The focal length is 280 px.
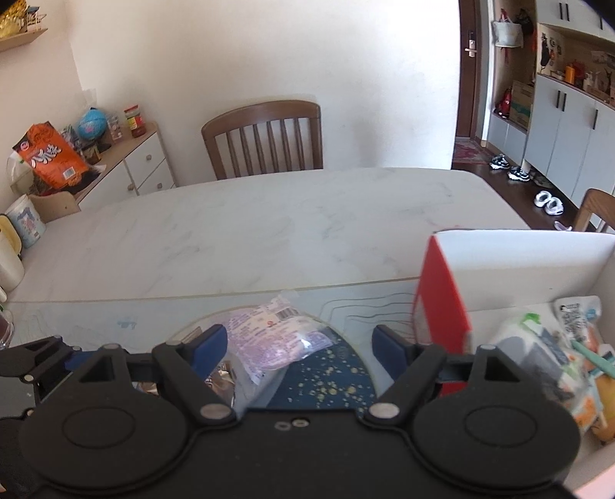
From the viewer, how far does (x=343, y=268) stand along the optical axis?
344mm

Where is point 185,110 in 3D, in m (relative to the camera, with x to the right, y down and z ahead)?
(-0.475, -0.627, 0.995)

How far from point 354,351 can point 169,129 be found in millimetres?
1194

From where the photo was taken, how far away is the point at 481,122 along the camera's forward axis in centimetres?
224.5

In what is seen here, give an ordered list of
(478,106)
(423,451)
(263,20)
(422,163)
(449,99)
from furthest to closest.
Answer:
1. (478,106)
2. (422,163)
3. (449,99)
4. (263,20)
5. (423,451)

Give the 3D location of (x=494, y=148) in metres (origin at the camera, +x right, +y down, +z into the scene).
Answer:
(1.929, -1.134, 2.210)

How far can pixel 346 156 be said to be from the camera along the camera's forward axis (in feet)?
3.794

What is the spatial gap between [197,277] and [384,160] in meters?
1.049

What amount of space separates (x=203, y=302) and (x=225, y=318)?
4.1 centimetres

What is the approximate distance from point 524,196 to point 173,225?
2.387m

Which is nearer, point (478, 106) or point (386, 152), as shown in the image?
point (386, 152)

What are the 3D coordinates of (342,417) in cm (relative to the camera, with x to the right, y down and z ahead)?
(0.9, 3.2, 5.3)

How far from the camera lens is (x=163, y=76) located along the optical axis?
2.873ft

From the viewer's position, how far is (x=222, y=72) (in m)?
0.895

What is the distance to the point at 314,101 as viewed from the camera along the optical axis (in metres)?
0.995

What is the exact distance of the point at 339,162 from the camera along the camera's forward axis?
1.176m

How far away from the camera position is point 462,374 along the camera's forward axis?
84 mm

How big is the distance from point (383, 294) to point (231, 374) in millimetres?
182

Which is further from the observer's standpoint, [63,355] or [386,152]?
[386,152]

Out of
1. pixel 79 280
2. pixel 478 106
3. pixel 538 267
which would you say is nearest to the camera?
pixel 538 267

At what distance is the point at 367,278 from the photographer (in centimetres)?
32.8

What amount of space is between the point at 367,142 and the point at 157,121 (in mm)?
910
